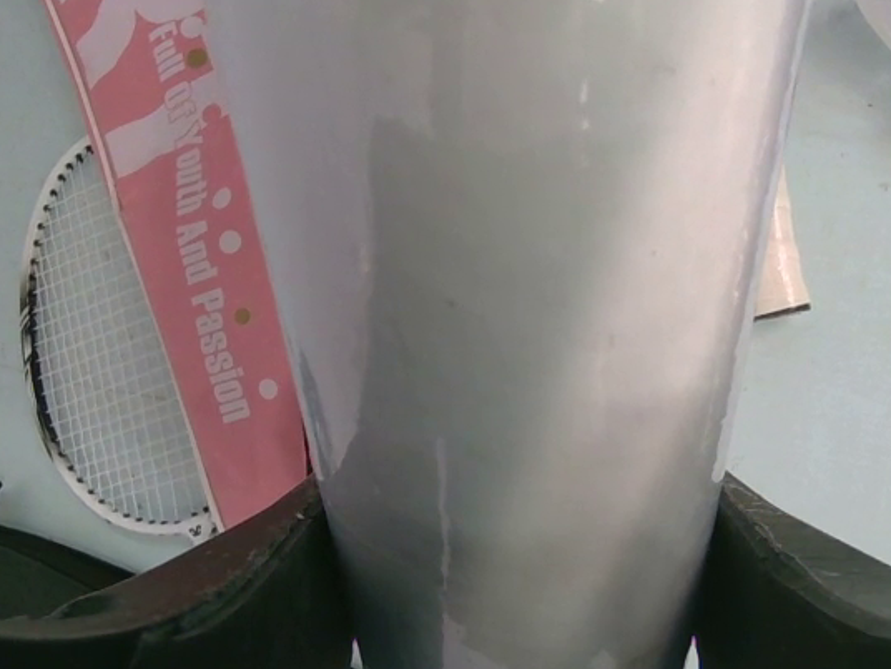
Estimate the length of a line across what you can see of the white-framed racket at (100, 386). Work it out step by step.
Real size ~ 21.7 cm
Endpoints: (40, 194), (147, 534)
Apparent size = sqrt((147 - 40)**2 + (534 - 194)**2) = 356 px
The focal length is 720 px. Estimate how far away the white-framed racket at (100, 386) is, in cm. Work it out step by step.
Depth = focal length * real size / apparent size = 720 * 21.7 / 356 = 43.9 cm
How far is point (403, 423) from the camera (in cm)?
8.1
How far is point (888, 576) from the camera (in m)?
0.08
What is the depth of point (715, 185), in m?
0.07
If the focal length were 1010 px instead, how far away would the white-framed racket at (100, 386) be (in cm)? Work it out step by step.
Depth = focal length * real size / apparent size = 1010 * 21.7 / 356 = 61.6 cm
